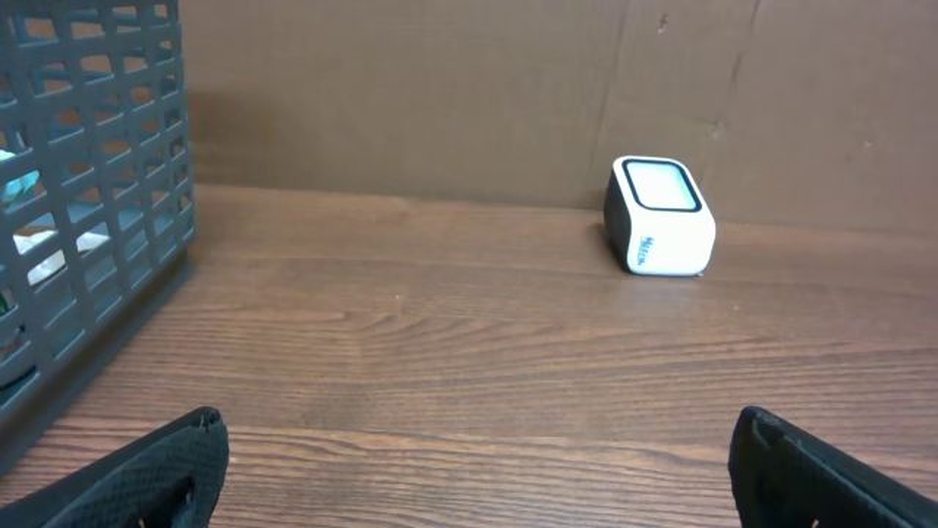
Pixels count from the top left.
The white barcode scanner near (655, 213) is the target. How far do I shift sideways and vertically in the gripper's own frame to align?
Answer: right: 0.184 meters / down: 0.089 meters
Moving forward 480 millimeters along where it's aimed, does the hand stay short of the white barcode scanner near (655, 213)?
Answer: no
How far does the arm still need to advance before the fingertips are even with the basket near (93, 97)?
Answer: 0.206 meters
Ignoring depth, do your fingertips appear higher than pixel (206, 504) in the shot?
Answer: yes
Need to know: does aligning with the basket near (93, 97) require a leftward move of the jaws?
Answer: yes
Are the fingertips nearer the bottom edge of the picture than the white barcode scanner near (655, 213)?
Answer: yes
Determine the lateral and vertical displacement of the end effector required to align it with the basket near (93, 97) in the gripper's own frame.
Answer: left: 0.210 meters / up: 0.040 meters
